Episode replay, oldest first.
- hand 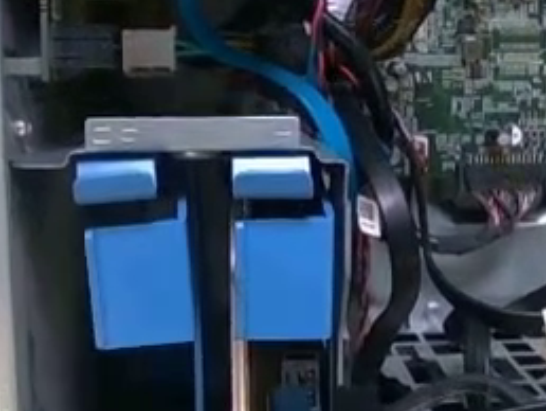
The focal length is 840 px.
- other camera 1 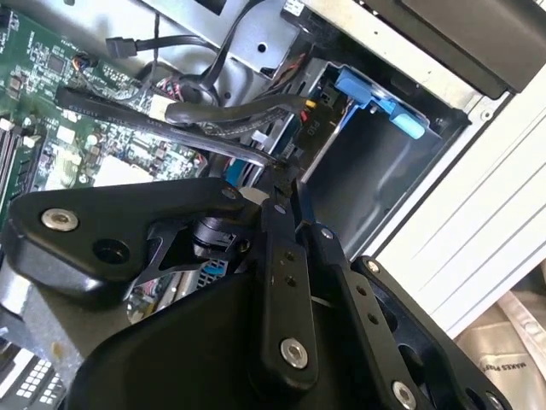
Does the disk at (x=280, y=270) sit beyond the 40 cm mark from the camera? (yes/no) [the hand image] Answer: no
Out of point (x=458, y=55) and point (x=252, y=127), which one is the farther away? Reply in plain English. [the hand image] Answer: It's point (x=458, y=55).
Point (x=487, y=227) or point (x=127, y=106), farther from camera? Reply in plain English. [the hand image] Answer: The farther one is point (x=487, y=227).
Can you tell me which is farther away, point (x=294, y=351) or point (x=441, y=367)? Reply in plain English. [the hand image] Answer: Looks like point (x=441, y=367).
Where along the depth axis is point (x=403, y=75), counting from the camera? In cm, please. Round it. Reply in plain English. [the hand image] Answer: Estimated at 30 cm.
